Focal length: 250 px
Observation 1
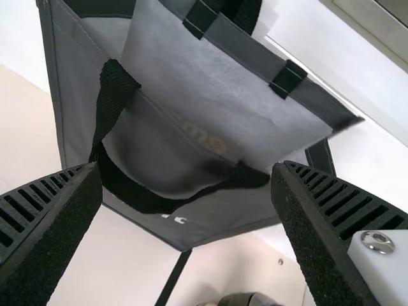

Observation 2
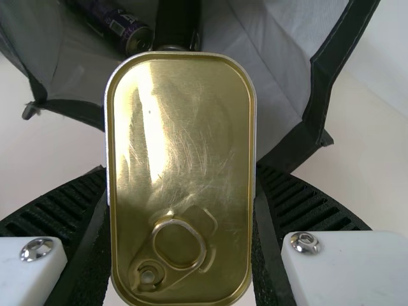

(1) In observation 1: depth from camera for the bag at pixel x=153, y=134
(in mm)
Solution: 194
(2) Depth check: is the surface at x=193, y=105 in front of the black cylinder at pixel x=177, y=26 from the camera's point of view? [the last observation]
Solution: yes
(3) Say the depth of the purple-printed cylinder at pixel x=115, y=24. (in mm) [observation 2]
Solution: 338
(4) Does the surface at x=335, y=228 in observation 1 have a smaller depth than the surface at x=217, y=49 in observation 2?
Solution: yes
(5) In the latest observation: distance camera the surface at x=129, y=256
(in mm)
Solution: 89
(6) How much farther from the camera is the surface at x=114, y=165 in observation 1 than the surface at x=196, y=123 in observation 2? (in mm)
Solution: 171
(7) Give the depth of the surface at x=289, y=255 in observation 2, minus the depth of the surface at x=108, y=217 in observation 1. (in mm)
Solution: -438
